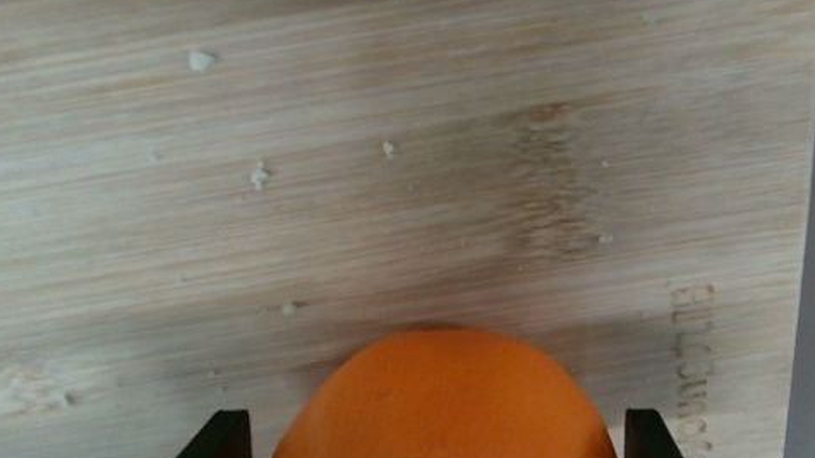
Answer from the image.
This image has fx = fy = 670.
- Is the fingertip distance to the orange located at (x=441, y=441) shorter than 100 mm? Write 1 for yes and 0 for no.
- 1
